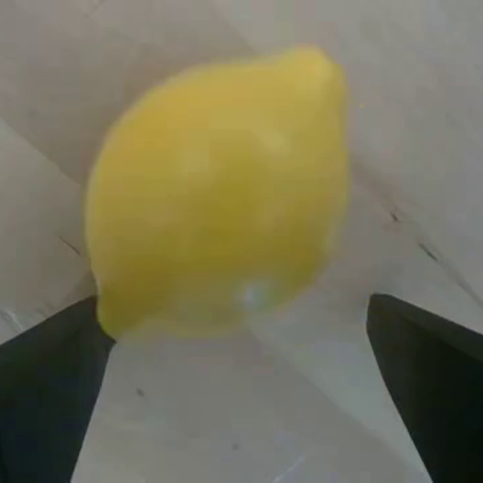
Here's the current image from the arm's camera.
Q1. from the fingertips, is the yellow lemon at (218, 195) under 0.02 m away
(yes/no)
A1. no

